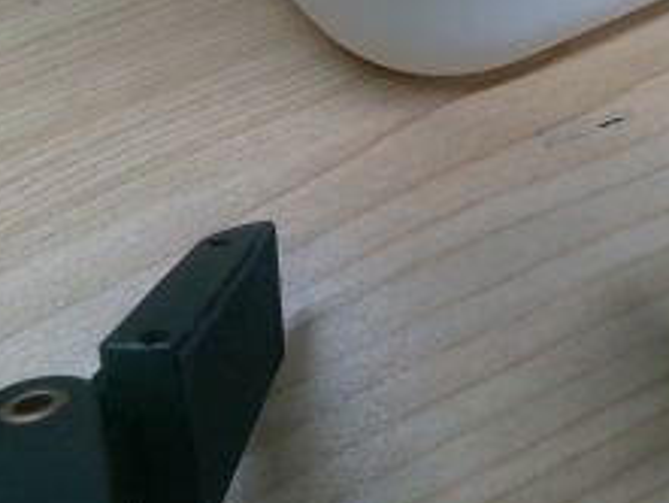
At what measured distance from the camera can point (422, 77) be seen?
13.4 cm

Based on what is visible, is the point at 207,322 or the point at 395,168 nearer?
the point at 207,322

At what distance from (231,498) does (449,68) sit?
0.270 ft

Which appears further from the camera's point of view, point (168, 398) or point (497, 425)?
point (497, 425)

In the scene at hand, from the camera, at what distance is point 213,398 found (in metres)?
0.073

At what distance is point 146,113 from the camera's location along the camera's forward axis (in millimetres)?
136

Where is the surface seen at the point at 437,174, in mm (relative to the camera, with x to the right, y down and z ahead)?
(20, -15, 122)

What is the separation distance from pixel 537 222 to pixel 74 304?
81 millimetres

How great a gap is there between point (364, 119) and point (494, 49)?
0.094 feet

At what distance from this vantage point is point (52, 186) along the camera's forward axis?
0.130m

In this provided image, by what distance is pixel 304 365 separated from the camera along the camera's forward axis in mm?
108

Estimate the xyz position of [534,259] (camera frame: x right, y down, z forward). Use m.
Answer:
(0.035, 0.001, 0.112)

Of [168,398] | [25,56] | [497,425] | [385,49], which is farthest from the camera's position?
[25,56]

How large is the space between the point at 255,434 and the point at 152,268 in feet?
0.115

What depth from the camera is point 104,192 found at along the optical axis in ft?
0.420

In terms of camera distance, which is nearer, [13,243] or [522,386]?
[522,386]

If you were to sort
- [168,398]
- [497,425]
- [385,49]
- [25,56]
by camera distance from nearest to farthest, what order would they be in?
[168,398] < [497,425] < [385,49] < [25,56]

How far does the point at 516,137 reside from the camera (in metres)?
0.124

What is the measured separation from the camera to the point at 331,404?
0.344ft

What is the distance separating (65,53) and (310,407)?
0.094 m

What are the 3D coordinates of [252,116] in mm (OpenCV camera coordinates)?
(-16, -27, 133)

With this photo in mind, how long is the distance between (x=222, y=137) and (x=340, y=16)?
3.3cm

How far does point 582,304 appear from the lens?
10.7cm
